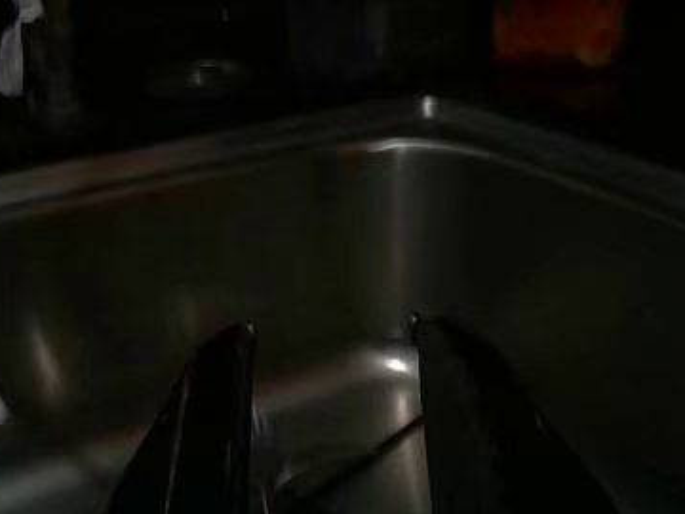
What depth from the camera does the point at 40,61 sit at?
0.472 m

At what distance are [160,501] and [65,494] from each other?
1.548ft

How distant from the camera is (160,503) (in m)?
0.073

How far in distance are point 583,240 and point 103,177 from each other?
0.968 feet

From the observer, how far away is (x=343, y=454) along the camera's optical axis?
0.543 meters

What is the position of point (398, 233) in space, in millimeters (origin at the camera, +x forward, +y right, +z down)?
(551, 39, -18)

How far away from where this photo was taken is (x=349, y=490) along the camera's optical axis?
0.523 m

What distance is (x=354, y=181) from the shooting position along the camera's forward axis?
0.536 metres

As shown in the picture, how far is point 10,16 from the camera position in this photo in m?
0.504

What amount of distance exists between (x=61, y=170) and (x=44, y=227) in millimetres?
39

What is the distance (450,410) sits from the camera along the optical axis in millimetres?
92

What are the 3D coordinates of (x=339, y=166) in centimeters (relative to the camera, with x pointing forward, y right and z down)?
(52.9, -0.3, -6.4)

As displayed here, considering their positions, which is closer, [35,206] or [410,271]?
[35,206]

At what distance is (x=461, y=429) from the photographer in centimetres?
8.7

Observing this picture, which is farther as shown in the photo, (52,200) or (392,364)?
(392,364)

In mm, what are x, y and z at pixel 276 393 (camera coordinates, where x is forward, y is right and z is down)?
(566, -49, 99)

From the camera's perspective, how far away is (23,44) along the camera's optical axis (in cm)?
45.7

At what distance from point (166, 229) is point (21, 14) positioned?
0.161 metres

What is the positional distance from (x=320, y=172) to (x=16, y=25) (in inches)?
8.56

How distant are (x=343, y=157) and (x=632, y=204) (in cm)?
19.1
